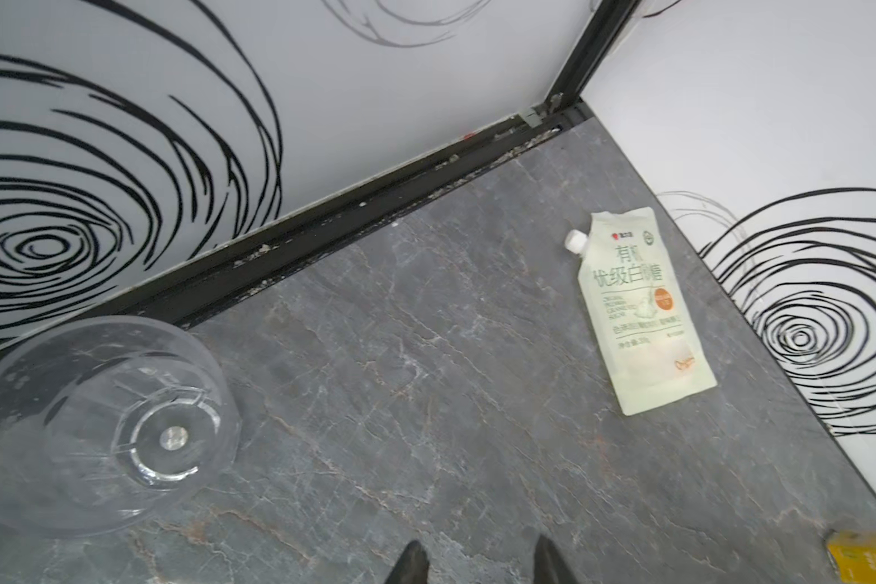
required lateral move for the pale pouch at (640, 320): right
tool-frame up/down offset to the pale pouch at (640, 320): down 70 mm
